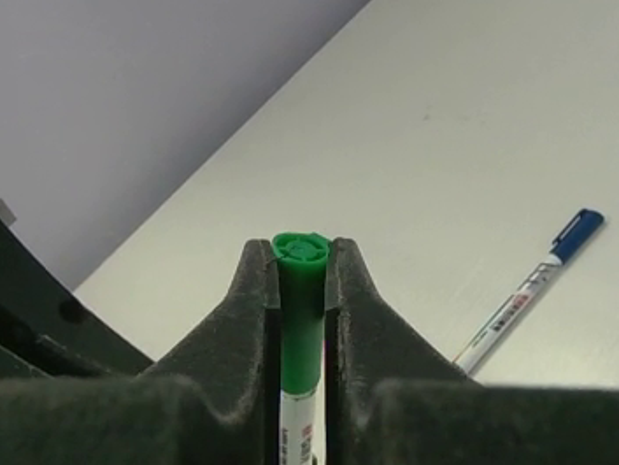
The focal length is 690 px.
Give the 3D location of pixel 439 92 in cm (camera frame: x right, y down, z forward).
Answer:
(11.8, -12.8, 62.1)

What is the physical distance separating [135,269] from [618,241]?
1.474 feet

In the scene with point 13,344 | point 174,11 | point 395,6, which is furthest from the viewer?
point 395,6

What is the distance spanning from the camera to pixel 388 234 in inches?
20.99

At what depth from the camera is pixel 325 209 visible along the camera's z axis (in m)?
0.59

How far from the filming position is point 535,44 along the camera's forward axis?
23.50 inches

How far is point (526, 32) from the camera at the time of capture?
615mm

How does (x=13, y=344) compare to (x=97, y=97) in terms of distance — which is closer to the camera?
(x=13, y=344)

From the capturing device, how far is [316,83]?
750 millimetres

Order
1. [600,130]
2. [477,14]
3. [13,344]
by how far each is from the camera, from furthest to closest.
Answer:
[477,14], [600,130], [13,344]

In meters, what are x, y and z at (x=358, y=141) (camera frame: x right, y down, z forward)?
(0.046, -0.085, 0.636)

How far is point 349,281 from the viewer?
0.381 ft

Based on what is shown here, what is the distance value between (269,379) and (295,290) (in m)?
0.05

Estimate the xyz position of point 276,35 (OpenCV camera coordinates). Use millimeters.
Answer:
(-39, -232, 798)

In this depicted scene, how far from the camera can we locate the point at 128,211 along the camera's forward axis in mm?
766

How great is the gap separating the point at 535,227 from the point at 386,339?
0.40 m

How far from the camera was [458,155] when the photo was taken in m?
0.55

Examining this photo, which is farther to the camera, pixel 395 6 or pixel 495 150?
pixel 395 6

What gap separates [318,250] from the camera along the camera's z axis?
135 mm

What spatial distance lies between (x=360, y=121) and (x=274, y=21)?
0.21m

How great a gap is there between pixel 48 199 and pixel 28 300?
0.56 m

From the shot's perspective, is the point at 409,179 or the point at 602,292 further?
the point at 409,179

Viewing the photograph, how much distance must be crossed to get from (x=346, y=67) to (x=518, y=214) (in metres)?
0.33
